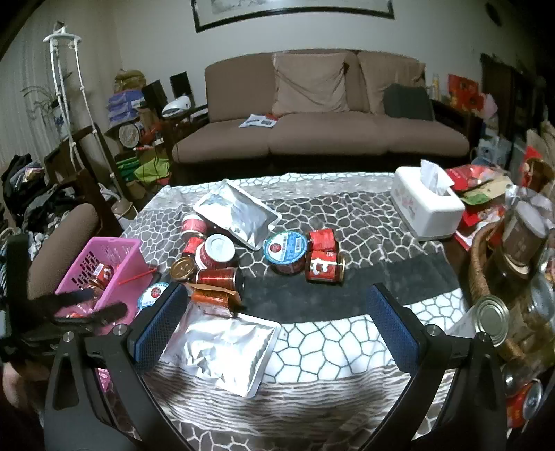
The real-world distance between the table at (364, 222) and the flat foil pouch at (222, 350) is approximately 37.9 cm.
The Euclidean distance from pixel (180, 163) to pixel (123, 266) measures 104.1 cm.
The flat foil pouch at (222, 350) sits 27.4 cm from the camera.
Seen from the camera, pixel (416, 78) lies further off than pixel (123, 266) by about 77.2 cm.
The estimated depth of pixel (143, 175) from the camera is 132.3 cm.
